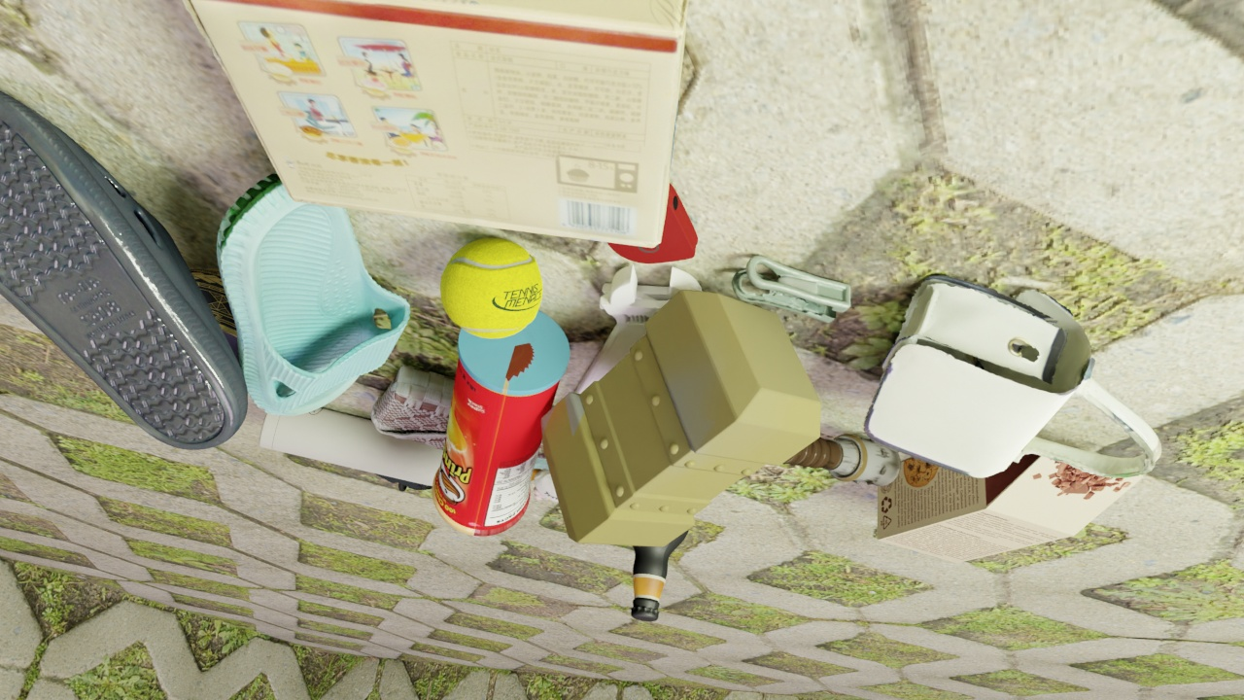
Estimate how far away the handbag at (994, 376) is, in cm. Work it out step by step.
Opposite edges: (866, 432), (1155, 432)
Physical size parallel to the image plane ≈ 19.1 cm
Apparent size = 1155 - 866 = 289 px
Focal length ≈ 890 px
Depth = focal length · physical size / apparent size = 890 · 19.1 / 289 = 58.8 cm
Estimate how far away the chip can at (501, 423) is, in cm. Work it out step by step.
Opposite edges: (537, 312), (498, 533)
Physical size parallel to the image plane ≈ 18.1 cm
Apparent size = √((537 - 498)² + (533 - 312)²) = 224 px
Depth = focal length · physical size / apparent size = 890 · 18.1 / 224 = 71.9 cm
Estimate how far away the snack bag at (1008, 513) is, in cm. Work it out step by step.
Opposite edges: (877, 490), (1139, 480)
Physical size parallel to the image plane ≈ 22.7 cm
Apparent size = √((1139 - 877)² + (490 - 480)²) = 262 px
Depth = focal length · physical size / apparent size = 890 · 22.7 / 262 = 77.1 cm
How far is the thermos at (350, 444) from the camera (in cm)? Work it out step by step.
Opposite edges: (264, 421), (439, 463)
Physical size parallel to the image plane ≈ 18.8 cm
Apparent size = √((439 - 264)² + (463 - 421)²) = 180 px
Depth = focal length · physical size / apparent size = 890 · 18.8 / 180 = 93.0 cm
